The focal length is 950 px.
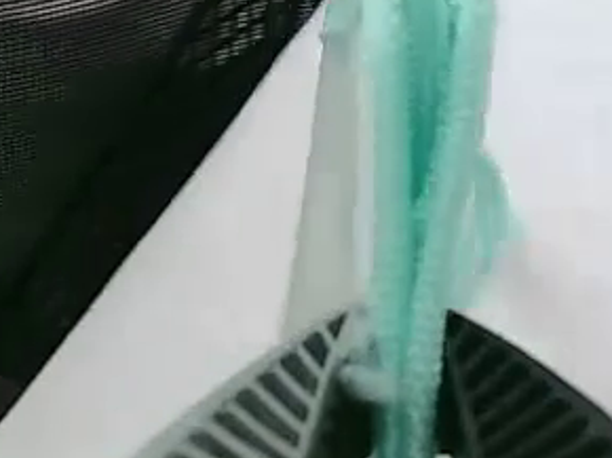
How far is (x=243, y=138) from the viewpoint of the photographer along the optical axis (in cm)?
43.2

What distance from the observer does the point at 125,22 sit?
761 mm

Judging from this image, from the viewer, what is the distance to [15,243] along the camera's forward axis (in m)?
0.82

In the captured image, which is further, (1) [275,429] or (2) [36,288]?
(2) [36,288]

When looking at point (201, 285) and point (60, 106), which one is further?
point (60, 106)

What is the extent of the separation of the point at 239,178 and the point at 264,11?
43.6 centimetres

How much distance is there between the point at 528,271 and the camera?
278 mm

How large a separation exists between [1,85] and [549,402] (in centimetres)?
69.4

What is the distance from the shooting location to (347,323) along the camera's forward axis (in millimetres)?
123

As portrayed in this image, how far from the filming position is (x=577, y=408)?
0.335 ft

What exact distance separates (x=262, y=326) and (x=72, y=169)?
1.601ft

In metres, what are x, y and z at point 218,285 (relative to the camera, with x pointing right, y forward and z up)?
(-0.034, 0.389, -0.022)

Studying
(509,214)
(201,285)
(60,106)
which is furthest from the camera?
(60,106)

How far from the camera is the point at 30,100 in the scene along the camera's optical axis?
75.8 cm

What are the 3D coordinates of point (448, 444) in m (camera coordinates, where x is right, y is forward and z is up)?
(0.017, 0.114, -0.025)

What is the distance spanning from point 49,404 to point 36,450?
0.066ft

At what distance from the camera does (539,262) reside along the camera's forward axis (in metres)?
0.28

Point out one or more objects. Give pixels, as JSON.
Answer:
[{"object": "pouch", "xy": [431, 117]}]
